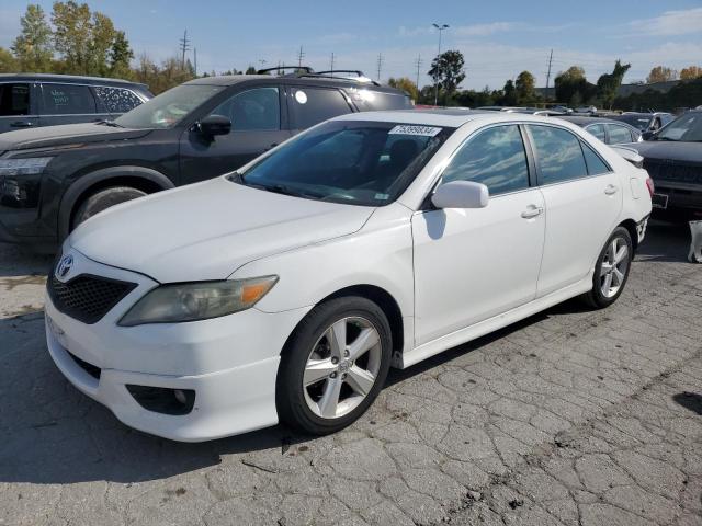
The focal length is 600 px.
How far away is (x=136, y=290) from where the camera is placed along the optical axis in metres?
2.62

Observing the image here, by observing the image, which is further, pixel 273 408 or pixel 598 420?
pixel 598 420

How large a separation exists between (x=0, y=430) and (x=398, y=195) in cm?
235

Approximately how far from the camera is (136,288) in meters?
2.62

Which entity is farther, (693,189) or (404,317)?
(693,189)

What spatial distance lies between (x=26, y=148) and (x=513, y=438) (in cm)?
455

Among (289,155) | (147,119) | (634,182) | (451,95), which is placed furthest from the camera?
(451,95)

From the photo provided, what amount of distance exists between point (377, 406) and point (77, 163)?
3513 millimetres

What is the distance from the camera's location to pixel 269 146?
6164 millimetres

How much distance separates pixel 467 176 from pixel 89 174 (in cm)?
338

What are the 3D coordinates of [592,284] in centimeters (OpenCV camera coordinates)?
(194, 17, 483)

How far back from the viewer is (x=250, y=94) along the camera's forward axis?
617 cm

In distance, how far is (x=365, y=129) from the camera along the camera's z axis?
403 cm

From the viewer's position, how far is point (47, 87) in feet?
27.5

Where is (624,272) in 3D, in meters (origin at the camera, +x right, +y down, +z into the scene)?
(2.36, 0.08, 5.21)

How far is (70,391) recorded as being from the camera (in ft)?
11.0

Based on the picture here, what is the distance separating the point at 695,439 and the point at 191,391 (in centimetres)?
260

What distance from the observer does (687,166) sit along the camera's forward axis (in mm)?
7418

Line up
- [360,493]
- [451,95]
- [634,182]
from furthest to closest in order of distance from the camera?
1. [451,95]
2. [634,182]
3. [360,493]

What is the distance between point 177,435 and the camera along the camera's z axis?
8.55 ft

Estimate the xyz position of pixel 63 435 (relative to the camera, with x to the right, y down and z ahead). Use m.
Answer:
(-1.42, 0.85, 2.96)

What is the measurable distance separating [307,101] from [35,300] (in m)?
3.40

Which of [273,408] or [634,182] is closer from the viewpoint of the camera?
[273,408]
